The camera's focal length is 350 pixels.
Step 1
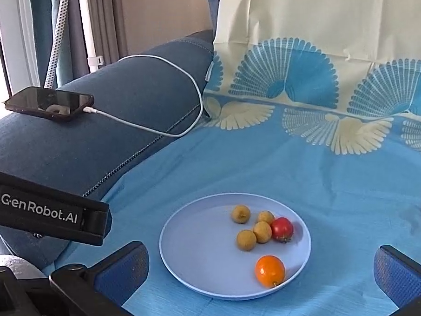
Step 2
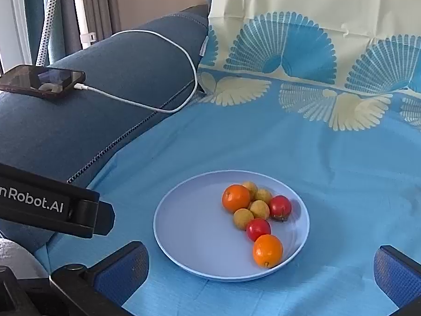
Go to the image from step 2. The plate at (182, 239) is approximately 8in in width.
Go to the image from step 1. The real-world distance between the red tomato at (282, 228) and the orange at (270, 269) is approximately 3in.
